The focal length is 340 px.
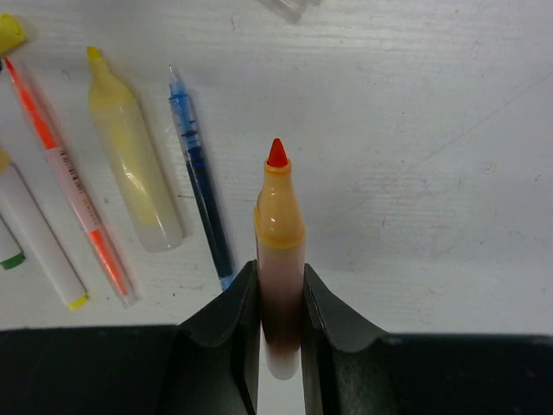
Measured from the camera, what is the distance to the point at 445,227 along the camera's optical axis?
17.3 cm

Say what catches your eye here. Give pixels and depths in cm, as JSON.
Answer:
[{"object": "orange highlighter", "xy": [278, 207], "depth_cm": 9.1}]

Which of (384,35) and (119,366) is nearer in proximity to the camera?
(119,366)

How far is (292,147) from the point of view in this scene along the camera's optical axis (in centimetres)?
16.7

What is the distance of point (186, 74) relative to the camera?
0.523 feet

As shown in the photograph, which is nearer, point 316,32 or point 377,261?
point 316,32

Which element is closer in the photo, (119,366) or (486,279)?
(119,366)

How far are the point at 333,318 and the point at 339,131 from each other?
10.1 cm

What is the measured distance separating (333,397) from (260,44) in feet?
0.47

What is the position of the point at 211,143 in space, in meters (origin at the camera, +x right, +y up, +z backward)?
(-0.036, 0.035, -0.171)

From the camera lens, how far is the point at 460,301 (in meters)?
0.19

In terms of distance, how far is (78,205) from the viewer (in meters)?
0.19

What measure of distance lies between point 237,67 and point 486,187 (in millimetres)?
131

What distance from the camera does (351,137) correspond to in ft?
0.53

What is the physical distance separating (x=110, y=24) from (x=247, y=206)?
0.349 feet

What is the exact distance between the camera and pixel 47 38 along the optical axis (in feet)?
0.53

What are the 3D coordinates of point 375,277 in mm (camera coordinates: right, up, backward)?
(51, -36, -188)

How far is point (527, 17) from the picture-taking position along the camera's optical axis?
5.35 inches
